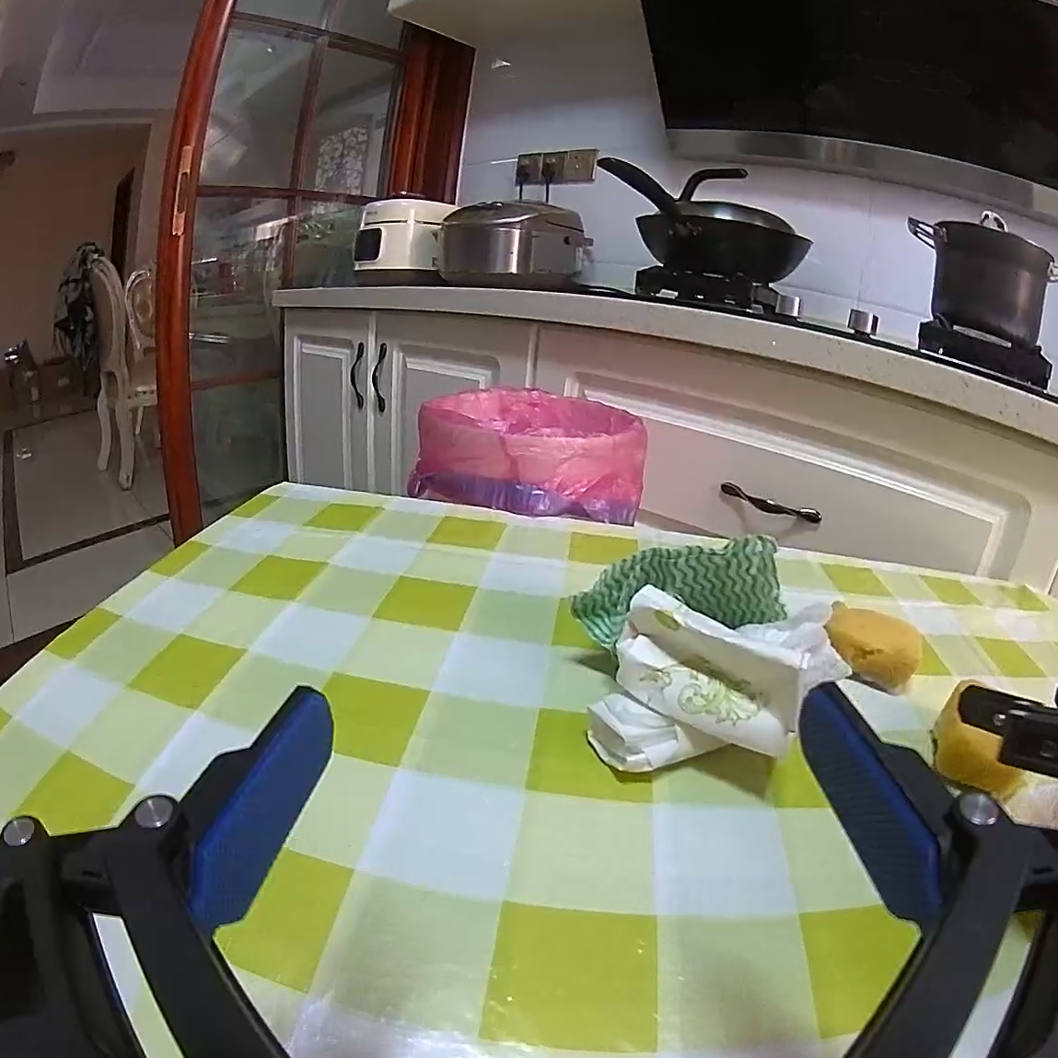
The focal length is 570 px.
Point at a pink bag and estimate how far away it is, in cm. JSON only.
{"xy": [530, 452], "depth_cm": 49.9}
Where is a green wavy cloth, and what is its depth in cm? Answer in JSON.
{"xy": [706, 575], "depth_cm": 29.5}
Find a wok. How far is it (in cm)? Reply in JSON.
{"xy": [720, 238], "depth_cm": 75.5}
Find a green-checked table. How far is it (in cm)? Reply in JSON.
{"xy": [402, 627], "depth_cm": 32.9}
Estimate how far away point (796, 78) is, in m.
0.738
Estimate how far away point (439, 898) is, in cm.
17.1
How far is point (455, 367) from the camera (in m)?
0.880
